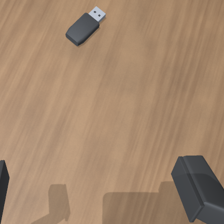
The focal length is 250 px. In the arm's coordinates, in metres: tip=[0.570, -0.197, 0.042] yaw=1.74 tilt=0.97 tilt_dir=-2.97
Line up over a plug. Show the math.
Plug: at (85, 26)
Spot straight below the gripper: (81, 178)
Gap right in the image ~ 0.007 m
Gap up in the image ~ 0.134 m
Image right, in the arm's axes = (cos(yaw), sin(yaw)) = (cos(1.74), sin(1.74)) = (-0.168, 0.986)
Image up, in the arm's axes = (-sin(yaw), cos(yaw)) = (-0.986, -0.168)
Move = gap right * image right + gap up * image up = 0.007 * (-0.168, 0.986) + 0.134 * (-0.986, -0.168) = (-0.133, -0.016) m
New position = tip + move = (0.570, -0.197) + (-0.133, -0.016) = (0.437, -0.213) m
Distance to move = sqrt((-0.133)**2 + (-0.016)**2) = 0.134 m
Lined up to begin with (within 0.02 m)? 0.134 >= 0.02, so no
